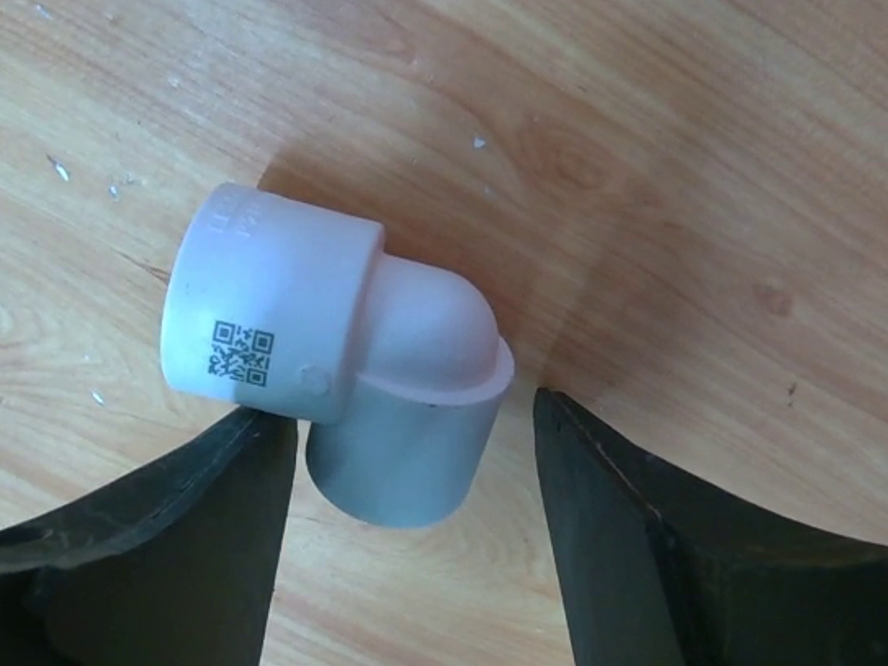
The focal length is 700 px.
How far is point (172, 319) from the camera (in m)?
0.108
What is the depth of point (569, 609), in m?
0.122
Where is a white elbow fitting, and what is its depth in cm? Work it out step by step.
Position in the image: (321, 331)
Edges: (180, 251), (485, 446)
Size in the image = sqrt((485 - 180)**2 + (446 - 251)**2) = 362 px
Actual size ~ 6.1 cm
Distance = focal length * actual size / size in the image = 700 * 6.1 / 362 = 11.8 cm
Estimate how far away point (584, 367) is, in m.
0.145
